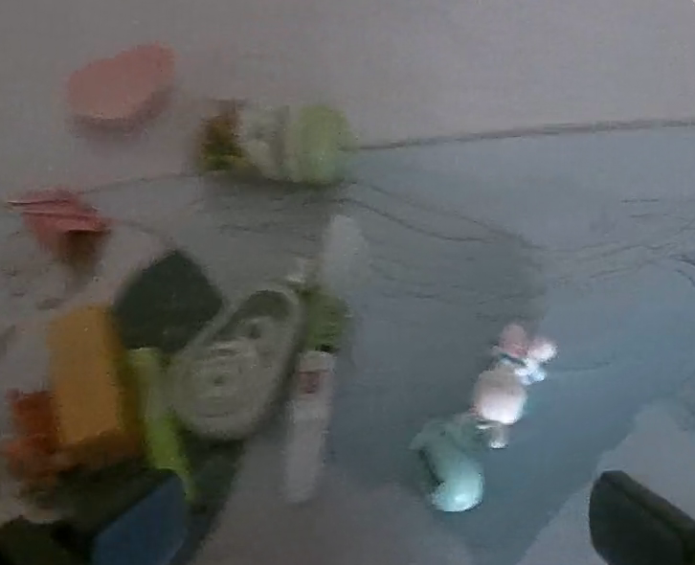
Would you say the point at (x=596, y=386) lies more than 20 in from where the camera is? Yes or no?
no

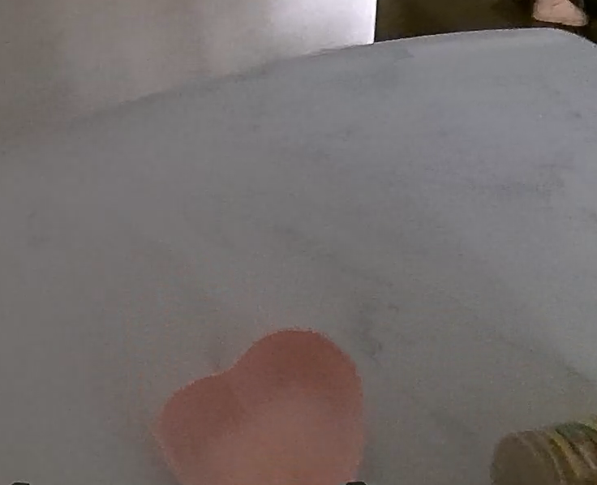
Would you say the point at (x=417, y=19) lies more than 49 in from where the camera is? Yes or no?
yes

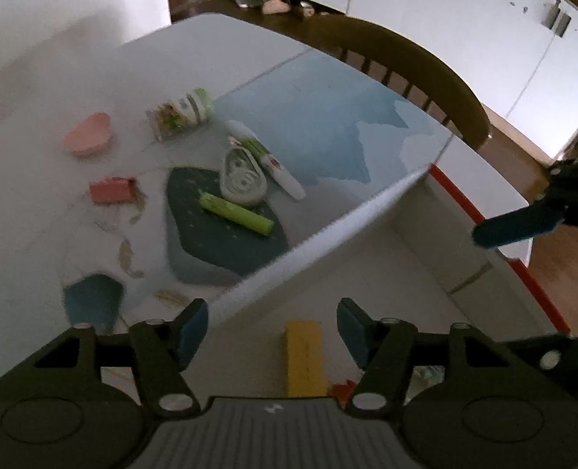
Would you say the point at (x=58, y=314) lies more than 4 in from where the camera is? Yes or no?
yes

